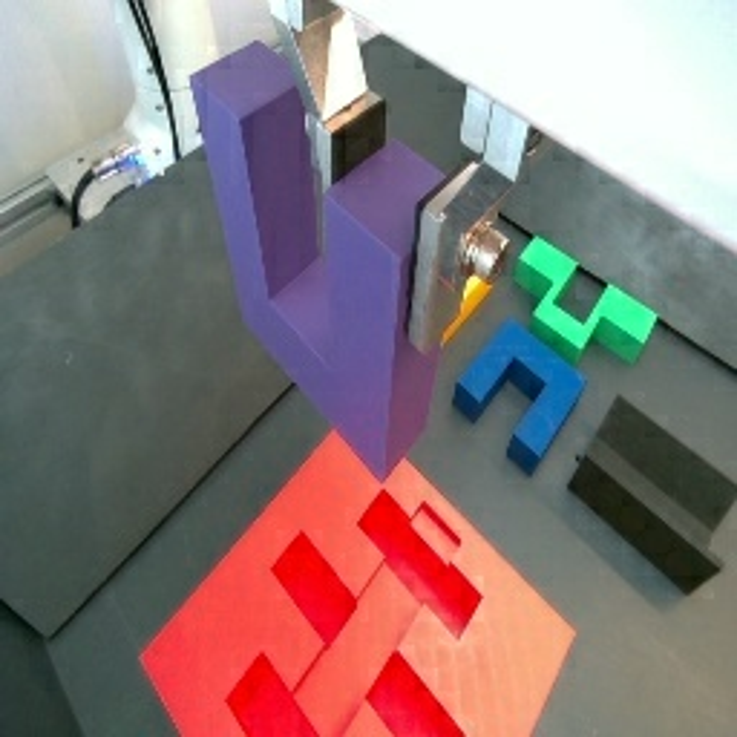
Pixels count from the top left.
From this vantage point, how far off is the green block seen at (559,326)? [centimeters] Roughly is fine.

51cm

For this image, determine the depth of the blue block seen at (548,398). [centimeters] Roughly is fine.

46cm

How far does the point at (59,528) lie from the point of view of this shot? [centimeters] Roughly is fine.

38cm

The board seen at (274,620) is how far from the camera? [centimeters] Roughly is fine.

34cm

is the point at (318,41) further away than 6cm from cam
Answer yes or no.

yes

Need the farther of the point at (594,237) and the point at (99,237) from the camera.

the point at (594,237)

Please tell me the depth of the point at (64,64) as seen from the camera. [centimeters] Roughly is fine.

55cm

